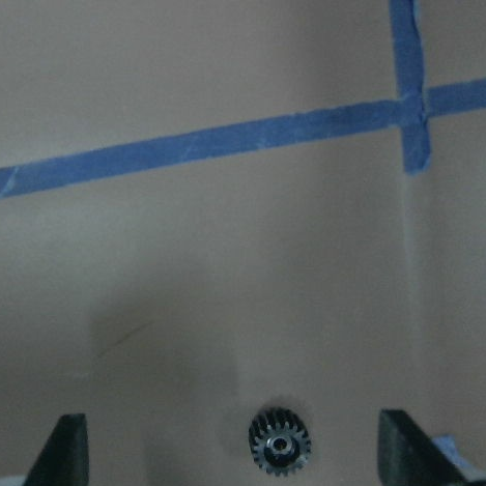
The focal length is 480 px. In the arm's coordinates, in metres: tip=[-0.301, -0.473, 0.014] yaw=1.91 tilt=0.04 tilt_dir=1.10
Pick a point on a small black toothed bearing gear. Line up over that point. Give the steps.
Small black toothed bearing gear: at (280, 445)
Where the gripper would land: (224, 395)
Gap right in the image ≈ 0.021 m
Gap up in the image ≈ -0.019 m
Image right, in the arm's axes = (cos(yaw), sin(yaw)) = (cos(1.91), sin(1.91)) = (-0.333, 0.943)
Image up, in the arm's axes = (-sin(yaw), cos(yaw)) = (-0.943, -0.333)
Move = gap right * image right + gap up * image up = 0.021 * (-0.333, 0.943) + (-0.019) * (-0.943, -0.333) = (0.011, 0.026) m
Goal = tip + move = (-0.301, -0.473) + (0.011, 0.026) = (-0.290, -0.447) m
Distance to move = sqrt(0.011^2 + 0.026^2) = 0.028 m
Already lined up (within 0.02 m)? 0.028 >= 0.02, so no
